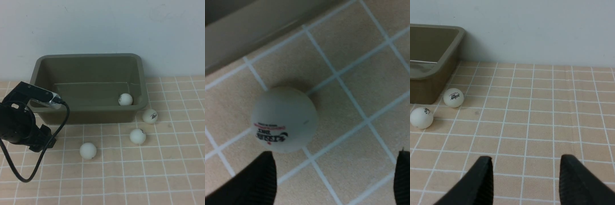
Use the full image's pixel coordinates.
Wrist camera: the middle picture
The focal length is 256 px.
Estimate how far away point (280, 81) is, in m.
0.182
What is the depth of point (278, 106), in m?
0.141
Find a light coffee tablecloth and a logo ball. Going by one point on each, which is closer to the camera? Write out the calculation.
Light coffee tablecloth: pixel (375, 85), depth ≈ 18.9 cm
Logo ball: pixel (284, 119), depth ≈ 13.9 cm
Comparison: 13.9 < 18.9
Closer: logo ball
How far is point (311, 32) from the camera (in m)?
0.190
